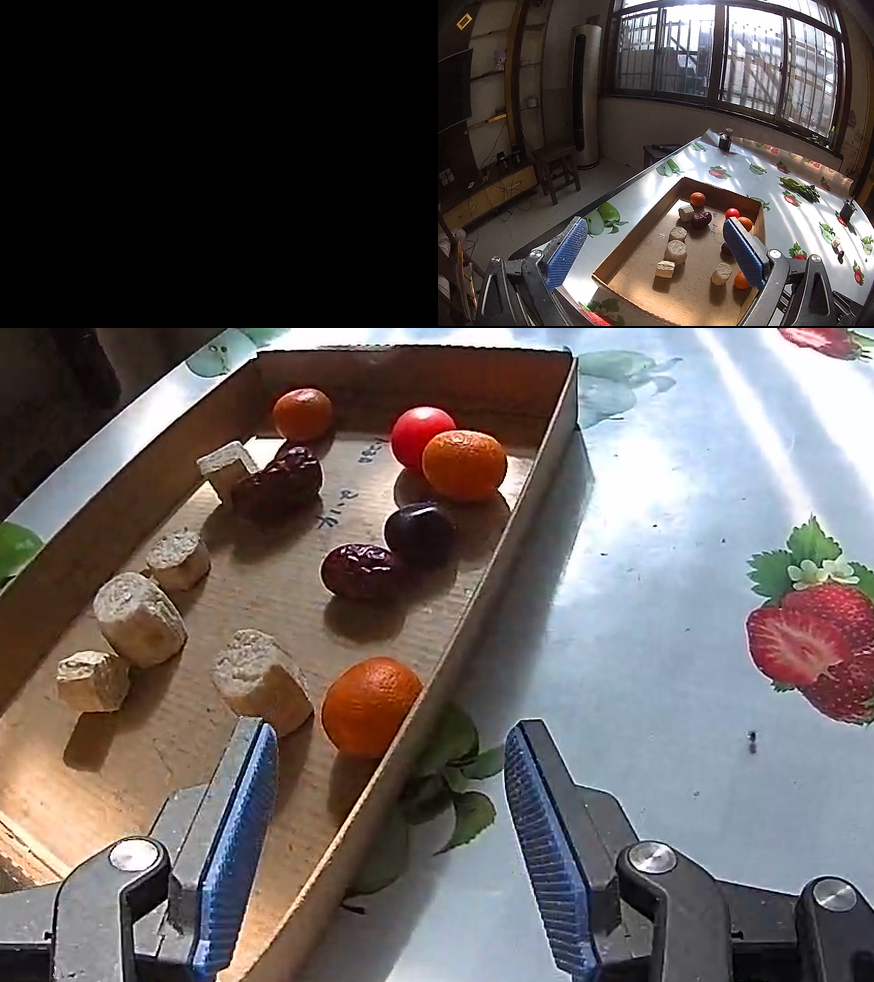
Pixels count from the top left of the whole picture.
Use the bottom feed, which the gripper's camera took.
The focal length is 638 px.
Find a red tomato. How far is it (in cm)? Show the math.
Location: (423, 436)
Endpoints: (397, 461), (437, 408)
Span in the image = sqrt((437 - 397)^2 + (461 - 408)^2) = 66 px
Physical span: about 3.1 cm
Depth = focal length * physical span / span in the image = 638 * 3.1 / 66 = 30.0 cm
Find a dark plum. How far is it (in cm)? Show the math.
Location: (420, 533)
Endpoints: (403, 506), (438, 565)
Span in the image = sqrt((438 - 403)^2 + (565 - 506)^2) = 69 px
Physical span: about 2.7 cm
Depth = focal length * physical span / span in the image = 638 * 2.7 / 69 = 25.0 cm
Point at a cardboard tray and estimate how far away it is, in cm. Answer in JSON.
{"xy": [501, 559], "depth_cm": 20.9}
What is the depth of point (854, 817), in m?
0.137
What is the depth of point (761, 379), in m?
0.295
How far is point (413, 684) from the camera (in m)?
0.185
